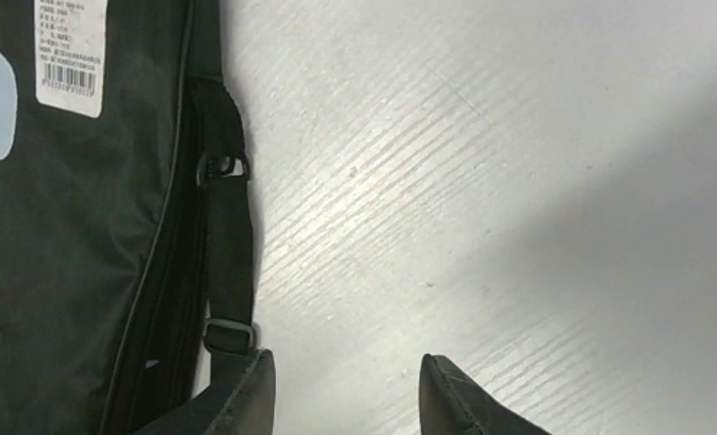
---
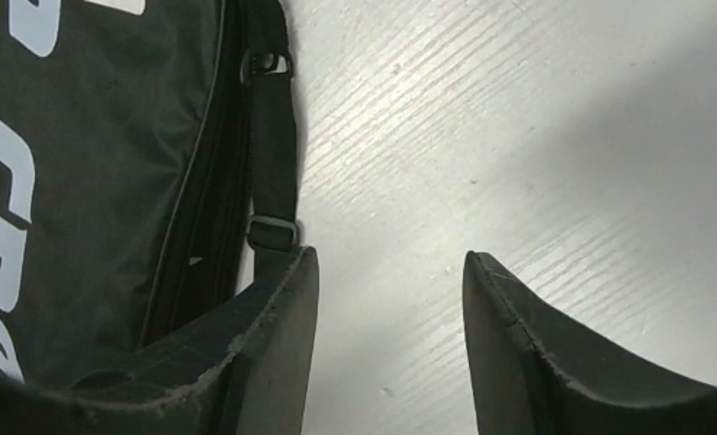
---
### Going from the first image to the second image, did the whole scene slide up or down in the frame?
Up.

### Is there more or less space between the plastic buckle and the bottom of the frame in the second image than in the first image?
More.

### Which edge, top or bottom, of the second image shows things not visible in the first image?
Bottom.

